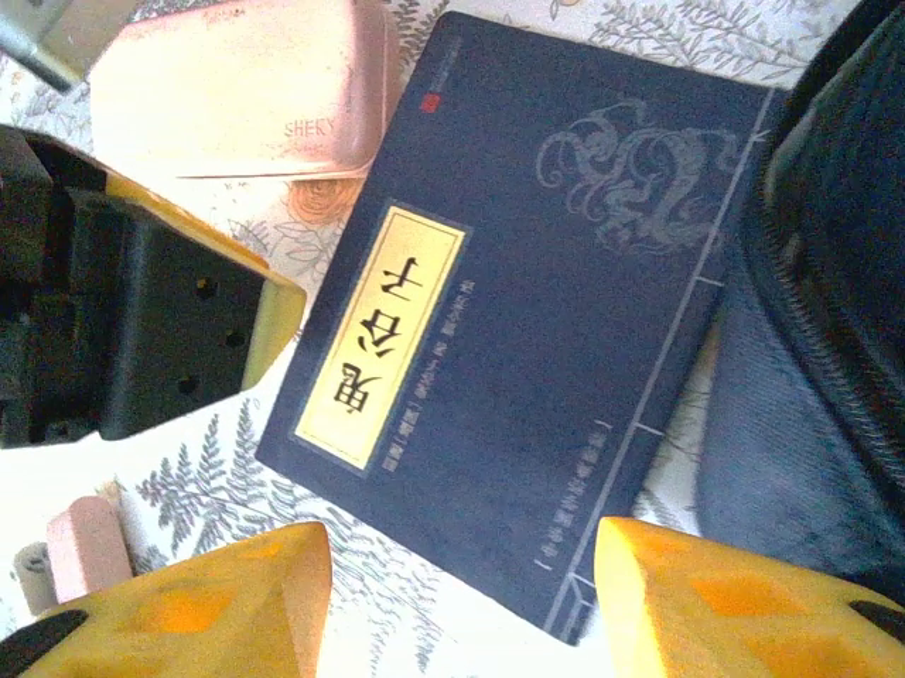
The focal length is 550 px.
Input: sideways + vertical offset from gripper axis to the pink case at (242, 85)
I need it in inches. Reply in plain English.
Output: Go 3.5 inches to the left and 2.8 inches up.
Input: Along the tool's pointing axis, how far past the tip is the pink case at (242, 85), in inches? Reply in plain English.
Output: Estimated 7.1 inches.
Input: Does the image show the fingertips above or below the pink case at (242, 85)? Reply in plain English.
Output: In the image, the fingertips are below the pink case at (242, 85).
